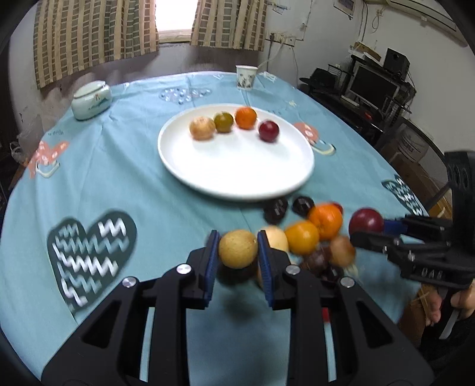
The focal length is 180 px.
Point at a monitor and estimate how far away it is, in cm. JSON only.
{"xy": [370, 86], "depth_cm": 100.8}
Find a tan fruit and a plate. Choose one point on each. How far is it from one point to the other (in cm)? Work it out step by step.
Tan fruit: pixel (238, 246), depth ≈ 12.1 cm
Plate: pixel (234, 165), depth ≈ 27.9 cm
Offset in the image plane ≈ 7.5 cm
Depth offset = 27.9 - 12.1 = 15.8 cm
Straight-line distance = √(offset in the image plane² + depth offset²) = √(7.5² + 15.8²) = 17.5 cm
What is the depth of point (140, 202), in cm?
21.6
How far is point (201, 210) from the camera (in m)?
0.221
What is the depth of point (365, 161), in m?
0.347
